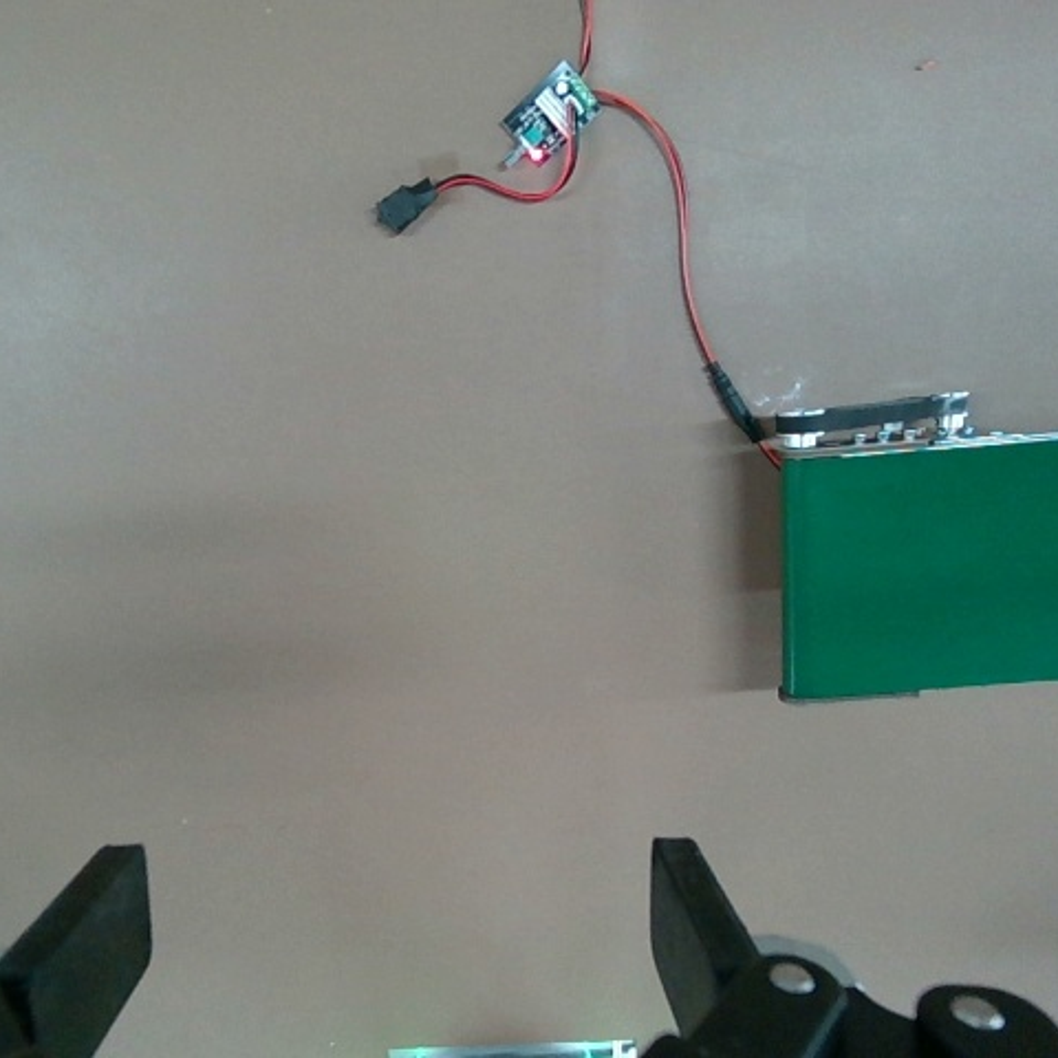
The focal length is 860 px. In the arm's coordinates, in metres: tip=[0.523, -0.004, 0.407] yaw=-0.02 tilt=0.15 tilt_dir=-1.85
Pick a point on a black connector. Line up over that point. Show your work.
Black connector: at (411, 199)
Going straight down, the gripper lands at: (467, 484)
Gap right in the image ~ -0.031 m
Gap up in the image ~ 0.178 m
Image right, in the arm's axes = (cos(yaw), sin(yaw)) = (cos(-0.02), sin(-0.02)) = (1.000, -0.020)
Image up, in the arm's axes = (-sin(yaw), cos(yaw)) = (0.020, 1.000)
Move = gap right * image right + gap up * image up = -0.031 * (1.000, -0.020) + 0.178 * (0.020, 1.000) = (-0.027, 0.179) m
Target = tip + move = (0.523, -0.004) + (-0.027, 0.179) = (0.496, 0.175) m
Distance to move = sqrt((-0.027)**2 + 0.179**2) = 0.181 m
Lined up to begin with (within 0.02 m)? 0.181 >= 0.02, so no
